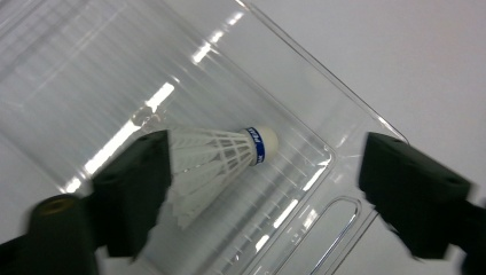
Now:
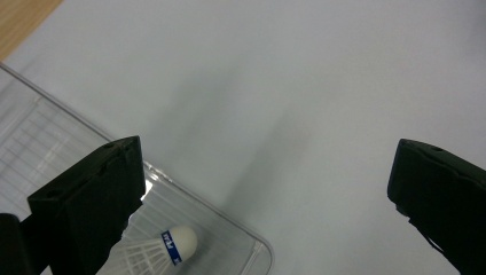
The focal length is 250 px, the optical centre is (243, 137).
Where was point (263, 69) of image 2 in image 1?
out of view
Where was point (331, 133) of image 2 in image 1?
[420, 63]
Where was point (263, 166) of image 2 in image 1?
[344, 84]
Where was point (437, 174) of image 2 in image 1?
on the gripper
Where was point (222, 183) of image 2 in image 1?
[299, 94]
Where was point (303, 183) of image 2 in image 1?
[383, 110]
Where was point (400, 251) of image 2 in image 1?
hidden
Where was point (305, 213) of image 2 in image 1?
hidden
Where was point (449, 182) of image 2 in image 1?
on the gripper
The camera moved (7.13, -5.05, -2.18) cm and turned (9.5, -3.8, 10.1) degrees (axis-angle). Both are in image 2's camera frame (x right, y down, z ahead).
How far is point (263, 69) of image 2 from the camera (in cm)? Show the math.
In image 1: out of view, so can't triangulate
Estimated depth ≈ 24.7 cm
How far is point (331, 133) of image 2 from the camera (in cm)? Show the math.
In image 1: (420, 63)
Lens distortion: small
Corrected for the turn = (420, 63) rotated by (-9.5, 3.8, -10.1) degrees = (425, 73)
Shift in x = 425 - 331 = 94 px
Pixels from centre = 425 - 243 = 182 px
Depth = (focal length · move right - pixels from centre · move ahead) / shift = (250 · 7.13 - 182 · (-2.18)) / 94 = (1782.5 - (-396.76)) / 94 = 2179.26 / 94 = 23.2 cm
